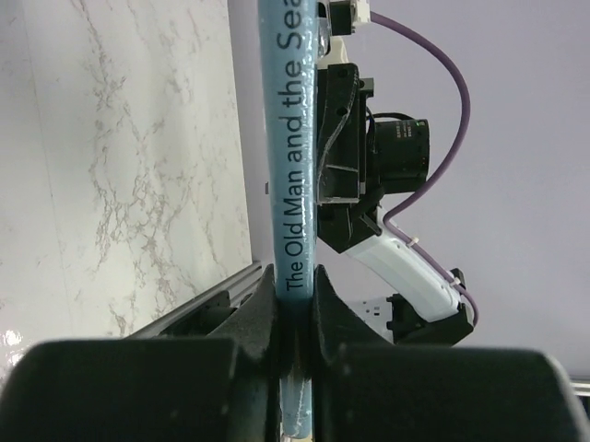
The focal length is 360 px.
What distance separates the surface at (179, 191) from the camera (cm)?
61.4 cm

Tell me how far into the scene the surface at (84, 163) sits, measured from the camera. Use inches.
16.9 in

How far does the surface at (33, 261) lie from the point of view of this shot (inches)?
14.3 in

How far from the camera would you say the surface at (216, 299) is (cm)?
69.5 cm

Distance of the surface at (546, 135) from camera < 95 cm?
yes

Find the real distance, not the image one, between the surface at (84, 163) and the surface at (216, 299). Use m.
0.358 m

